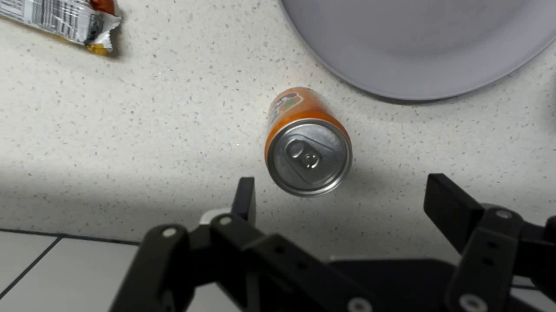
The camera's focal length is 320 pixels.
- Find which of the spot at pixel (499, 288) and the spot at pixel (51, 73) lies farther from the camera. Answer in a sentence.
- Of the two, the spot at pixel (499, 288) and the spot at pixel (51, 73), the farther is the spot at pixel (51, 73).
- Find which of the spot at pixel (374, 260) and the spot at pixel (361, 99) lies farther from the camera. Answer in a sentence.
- Of the two, the spot at pixel (374, 260) and the spot at pixel (361, 99), the farther is the spot at pixel (361, 99).
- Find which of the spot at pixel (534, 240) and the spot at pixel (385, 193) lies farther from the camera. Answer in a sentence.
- Of the two, the spot at pixel (534, 240) and the spot at pixel (385, 193), the farther is the spot at pixel (385, 193).
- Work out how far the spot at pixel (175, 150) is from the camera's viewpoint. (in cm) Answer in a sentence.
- From the lens, the spot at pixel (175, 150) is about 30.2 cm away.
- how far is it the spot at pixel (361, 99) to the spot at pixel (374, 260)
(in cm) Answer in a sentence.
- A straight line from the spot at pixel (361, 99) to the spot at pixel (374, 260) would be 20.9 cm long.
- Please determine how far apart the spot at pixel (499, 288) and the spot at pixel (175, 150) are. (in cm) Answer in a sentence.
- The straight-line distance between the spot at pixel (499, 288) and the spot at pixel (175, 150) is 27.5 cm.
